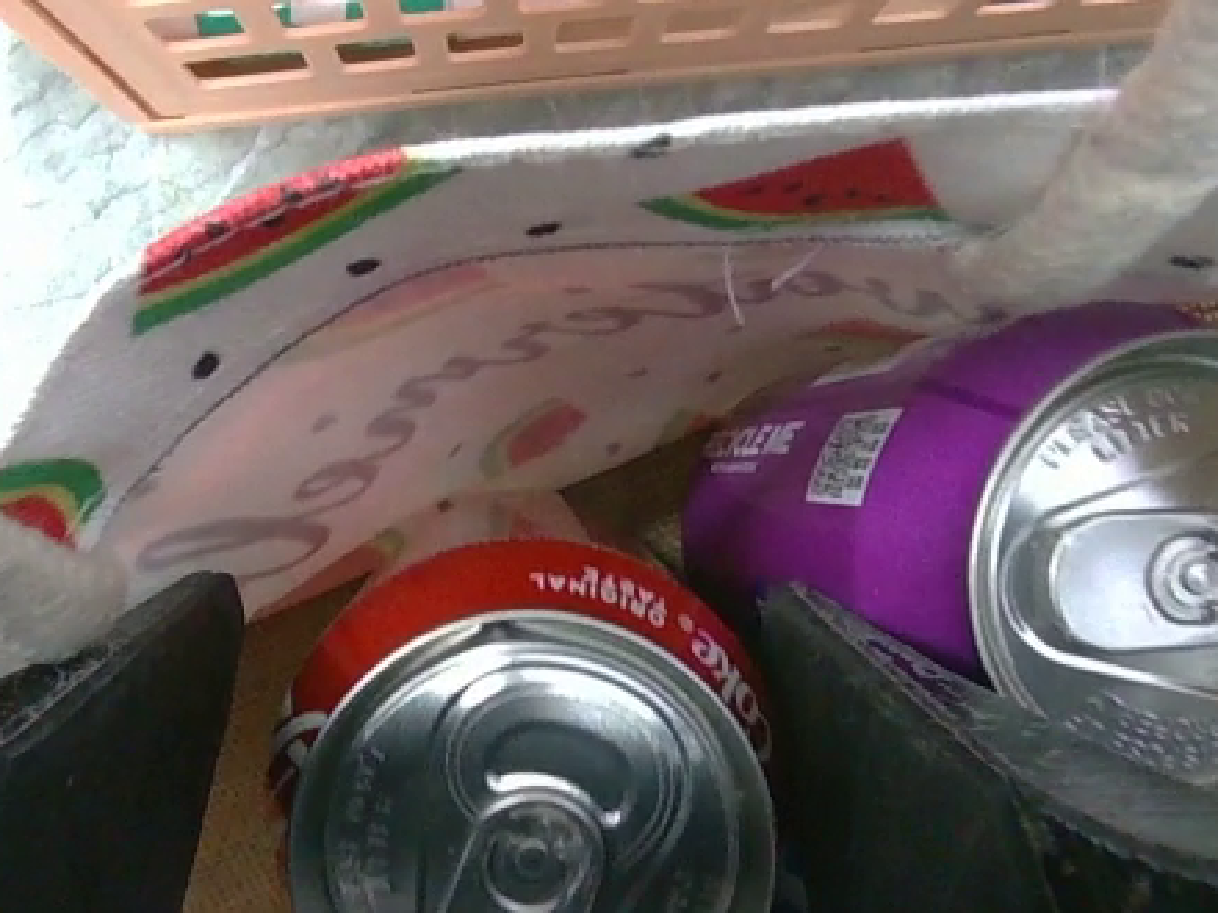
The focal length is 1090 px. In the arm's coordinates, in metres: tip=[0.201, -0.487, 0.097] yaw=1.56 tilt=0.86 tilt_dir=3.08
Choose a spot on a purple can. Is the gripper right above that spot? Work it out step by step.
Purple can: pixel (1067, 527)
Where the gripper would land: (518, 608)
Error right in the image ≈ 0.059 m
Error up in the image ≈ 0.013 m
Image right, in the arm's axes = (cos(yaw), sin(yaw)) = (cos(1.56), sin(1.56)) = (0.011, 1.000)
Image up, in the arm's axes = (-sin(yaw), cos(yaw)) = (-1.000, 0.011)
Move = error right · image right + error up · image up = 0.059 · (0.011, 1.000) + 0.013 · (-1.000, 0.011) = (-0.012, 0.059) m
Goal = tip + move = (0.201, -0.487) + (-0.012, 0.059) = (0.189, -0.428) m
Distance to move = √((-0.012)² + 0.059²) = 0.060 m
Lined up (within 0.02 m)? 0.060 ≥ 0.02, so no
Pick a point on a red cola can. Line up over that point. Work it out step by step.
Red cola can: pixel (532, 839)
Where the gripper would land: (518, 608)
Error right in the image ≈ 0.000 m
Error up in the image ≈ -0.021 m
Image right, in the arm's axes = (cos(yaw), sin(yaw)) = (cos(1.56), sin(1.56)) = (0.011, 1.000)
Image up, in the arm's axes = (-sin(yaw), cos(yaw)) = (-1.000, 0.011)
Move = error right · image right + error up · image up = 0.000 · (0.011, 1.000) + (-0.021) · (-1.000, 0.011) = (0.021, 0.000) m
Goal = tip + move = (0.201, -0.487) + (0.021, 0.000) = (0.222, -0.487) m
Distance to move = √(0.021² + 0.000²) = 0.021 m
Already lined up (within 0.02 m)? 0.021 ≥ 0.02, so no
